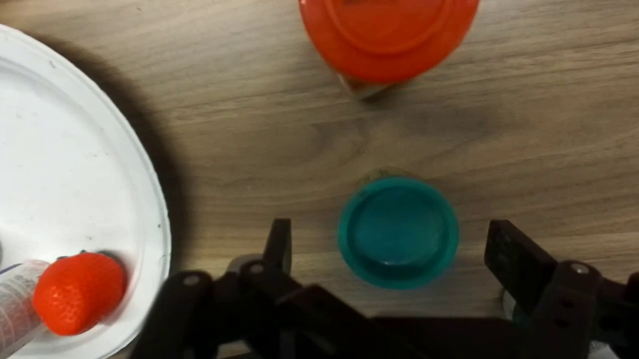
distant one of pixel (420, 56), pixel (490, 36): pixel (490, 36)
pixel (492, 319) depth value (cm): 9.6
distance camera to pixel (180, 60) (cm): 20.2
sensor-to-pixel (84, 210) distance (cm): 22.7
pixel (246, 78) range from camera (cm): 20.0
camera-to-pixel (608, 127) distance (cm): 18.7
point-to-point distance pixel (608, 127)–pixel (492, 319) (cm): 15.1
